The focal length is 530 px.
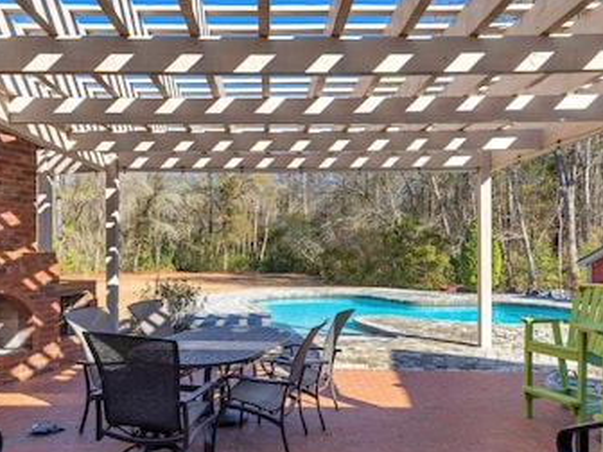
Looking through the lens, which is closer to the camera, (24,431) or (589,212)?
(24,431)

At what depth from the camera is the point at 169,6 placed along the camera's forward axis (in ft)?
12.9

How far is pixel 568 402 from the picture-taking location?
4098 mm

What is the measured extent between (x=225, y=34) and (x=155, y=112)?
3.22 ft

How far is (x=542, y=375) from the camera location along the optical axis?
19.8 feet

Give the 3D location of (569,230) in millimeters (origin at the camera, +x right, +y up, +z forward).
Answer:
(7971, -175, 16168)

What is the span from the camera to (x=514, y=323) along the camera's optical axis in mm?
11335

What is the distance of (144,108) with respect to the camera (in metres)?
4.89

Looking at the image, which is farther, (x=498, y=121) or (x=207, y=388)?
(x=498, y=121)

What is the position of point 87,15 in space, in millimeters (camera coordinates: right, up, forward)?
(-1672, 1625, 4084)

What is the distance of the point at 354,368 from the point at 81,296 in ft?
12.8

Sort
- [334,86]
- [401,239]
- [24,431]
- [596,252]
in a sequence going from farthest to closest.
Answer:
[401,239] > [596,252] > [334,86] > [24,431]

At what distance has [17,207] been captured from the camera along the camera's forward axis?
232 inches

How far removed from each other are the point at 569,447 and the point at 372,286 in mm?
17546

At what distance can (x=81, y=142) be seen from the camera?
246 inches

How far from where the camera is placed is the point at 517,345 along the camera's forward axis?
8.22 metres

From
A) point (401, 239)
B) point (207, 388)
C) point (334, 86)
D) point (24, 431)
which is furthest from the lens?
point (401, 239)

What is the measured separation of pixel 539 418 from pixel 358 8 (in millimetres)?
3739

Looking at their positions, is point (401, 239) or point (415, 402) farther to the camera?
point (401, 239)

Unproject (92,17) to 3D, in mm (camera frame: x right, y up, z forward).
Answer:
(-1685, 1665, 4222)

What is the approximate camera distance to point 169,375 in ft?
9.70

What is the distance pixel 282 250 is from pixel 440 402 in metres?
17.9

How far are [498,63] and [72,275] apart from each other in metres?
17.6
